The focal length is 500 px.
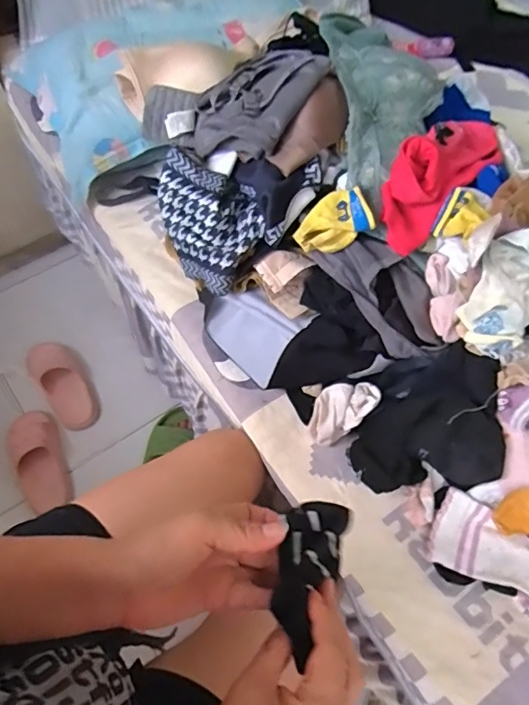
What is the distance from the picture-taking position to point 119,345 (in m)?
1.137

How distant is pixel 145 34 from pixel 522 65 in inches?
28.42

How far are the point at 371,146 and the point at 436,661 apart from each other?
575 mm

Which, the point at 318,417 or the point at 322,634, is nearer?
the point at 322,634

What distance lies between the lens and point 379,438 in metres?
0.567

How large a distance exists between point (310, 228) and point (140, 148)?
1.115ft

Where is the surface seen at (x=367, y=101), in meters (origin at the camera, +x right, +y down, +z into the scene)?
(0.124, -0.303, 0.598)

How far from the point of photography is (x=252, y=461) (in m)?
0.603

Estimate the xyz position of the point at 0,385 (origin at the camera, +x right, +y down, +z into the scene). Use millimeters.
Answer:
(-585, 74, 1099)

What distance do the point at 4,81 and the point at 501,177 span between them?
80.6 centimetres

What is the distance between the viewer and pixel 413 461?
547 mm

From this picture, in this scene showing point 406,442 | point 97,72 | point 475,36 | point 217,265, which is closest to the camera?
point 406,442

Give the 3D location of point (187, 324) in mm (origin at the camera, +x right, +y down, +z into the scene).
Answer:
(-107, -40, 692)

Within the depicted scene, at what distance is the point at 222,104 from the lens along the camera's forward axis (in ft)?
2.111

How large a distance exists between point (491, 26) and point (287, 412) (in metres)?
0.908

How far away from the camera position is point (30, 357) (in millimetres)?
1128

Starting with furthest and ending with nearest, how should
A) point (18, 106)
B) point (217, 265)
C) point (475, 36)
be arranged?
point (475, 36) > point (18, 106) > point (217, 265)

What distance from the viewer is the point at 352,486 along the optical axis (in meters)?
0.594

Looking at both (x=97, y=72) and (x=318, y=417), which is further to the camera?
(x=97, y=72)

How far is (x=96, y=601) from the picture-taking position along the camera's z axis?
31.4cm

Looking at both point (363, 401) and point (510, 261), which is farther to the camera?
point (363, 401)

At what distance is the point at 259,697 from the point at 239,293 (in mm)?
445

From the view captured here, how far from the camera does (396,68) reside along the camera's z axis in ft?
1.958
